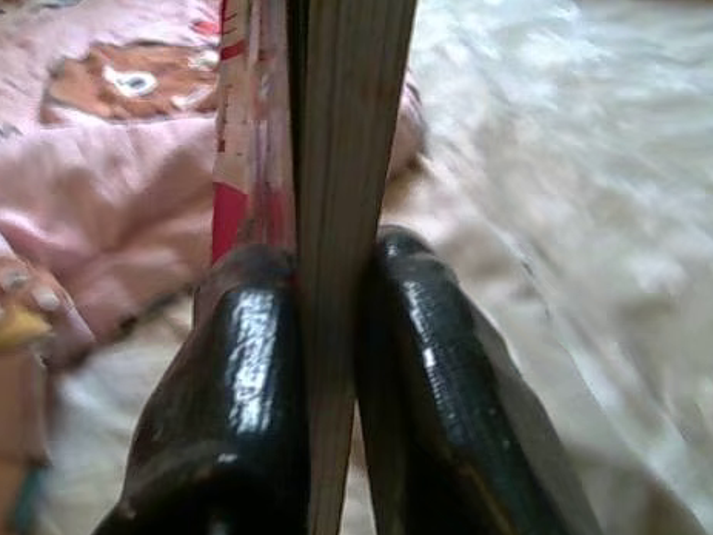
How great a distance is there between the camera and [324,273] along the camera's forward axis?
86 mm

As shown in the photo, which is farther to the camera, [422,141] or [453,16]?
[453,16]

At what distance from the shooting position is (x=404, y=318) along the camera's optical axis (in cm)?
7.4

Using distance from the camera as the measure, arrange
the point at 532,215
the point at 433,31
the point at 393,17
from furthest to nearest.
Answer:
the point at 433,31, the point at 532,215, the point at 393,17

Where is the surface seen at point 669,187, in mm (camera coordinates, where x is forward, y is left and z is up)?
(468, -228, 59)

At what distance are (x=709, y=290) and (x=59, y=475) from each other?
37.3 cm

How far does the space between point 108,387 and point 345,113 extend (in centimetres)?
29.8

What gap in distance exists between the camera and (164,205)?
0.393 meters

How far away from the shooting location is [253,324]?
0.069 m

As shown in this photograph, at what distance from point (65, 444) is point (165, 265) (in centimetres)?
12.2

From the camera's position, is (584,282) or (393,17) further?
(584,282)

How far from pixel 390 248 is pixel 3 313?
0.822 feet

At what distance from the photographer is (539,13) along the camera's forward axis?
757 millimetres

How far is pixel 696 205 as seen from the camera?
450mm

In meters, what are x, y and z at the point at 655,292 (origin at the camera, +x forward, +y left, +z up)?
(0.379, -0.176, -0.014)

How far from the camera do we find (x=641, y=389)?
327 mm

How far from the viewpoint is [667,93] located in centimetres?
58.6

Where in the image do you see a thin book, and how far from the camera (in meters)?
[336,82], 0.076 meters
